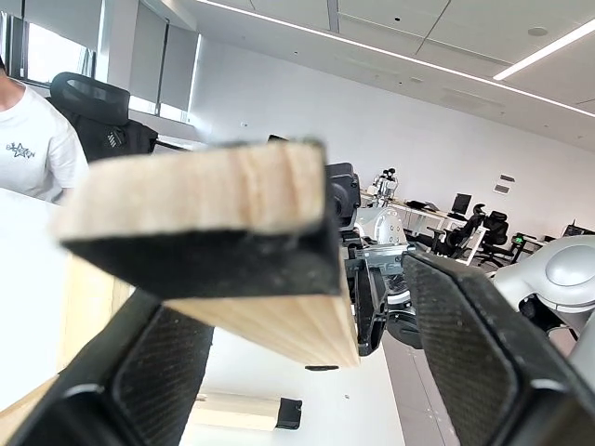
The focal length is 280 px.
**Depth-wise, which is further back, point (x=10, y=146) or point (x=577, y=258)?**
Point (x=10, y=146), it's more distant.

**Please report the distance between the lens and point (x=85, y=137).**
Maybe 109.1 centimetres.

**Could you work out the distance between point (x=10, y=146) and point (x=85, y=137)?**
They're about 27.6 centimetres apart.

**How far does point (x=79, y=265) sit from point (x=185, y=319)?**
About 16.5 centimetres apart.

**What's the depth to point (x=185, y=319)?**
6.8 centimetres from the camera.

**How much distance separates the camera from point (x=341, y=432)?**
Roughly 36.0 centimetres from the viewpoint.

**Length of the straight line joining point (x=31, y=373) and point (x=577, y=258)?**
My estimate is 58.1 centimetres.

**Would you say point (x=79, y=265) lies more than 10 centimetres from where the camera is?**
Yes

